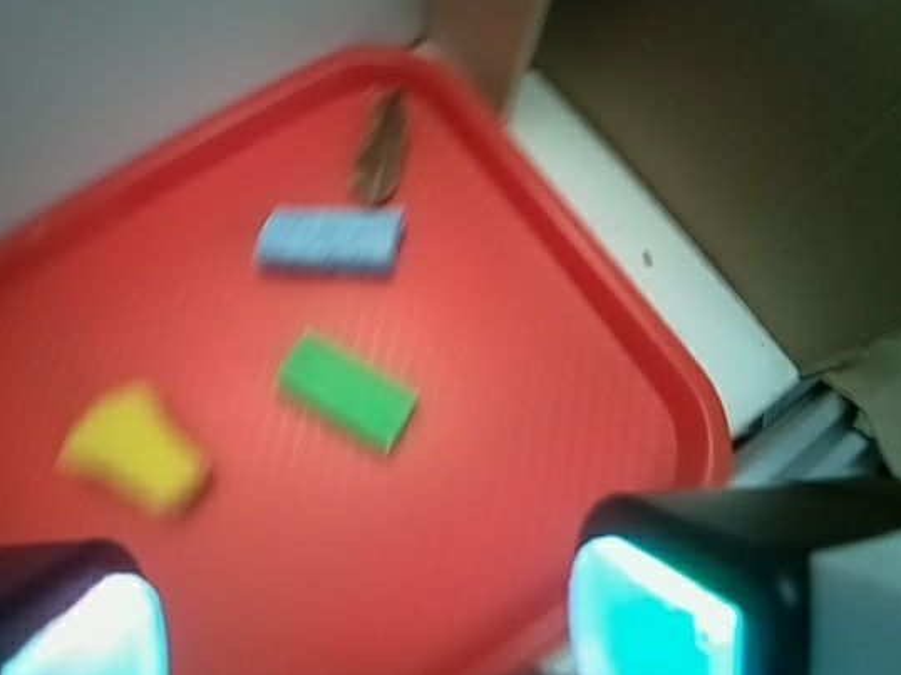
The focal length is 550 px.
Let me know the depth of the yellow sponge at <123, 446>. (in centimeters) 26 cm.
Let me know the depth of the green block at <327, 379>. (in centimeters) 26 cm.
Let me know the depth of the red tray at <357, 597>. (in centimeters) 25 cm.
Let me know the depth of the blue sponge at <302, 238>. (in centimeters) 28 cm.
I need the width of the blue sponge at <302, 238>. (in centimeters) 3 cm.
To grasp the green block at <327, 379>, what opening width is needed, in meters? 0.03 m.
